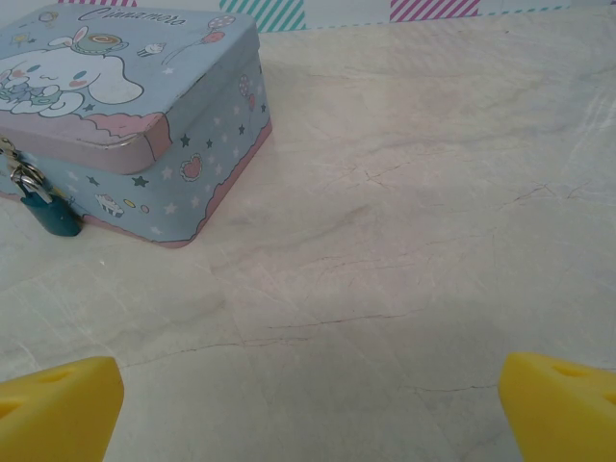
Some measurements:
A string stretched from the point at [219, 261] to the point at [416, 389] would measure 115 mm.
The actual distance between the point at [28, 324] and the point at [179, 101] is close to 137 mm.
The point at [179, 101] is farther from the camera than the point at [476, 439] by 36 mm.
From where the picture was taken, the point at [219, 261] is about 205 mm away.
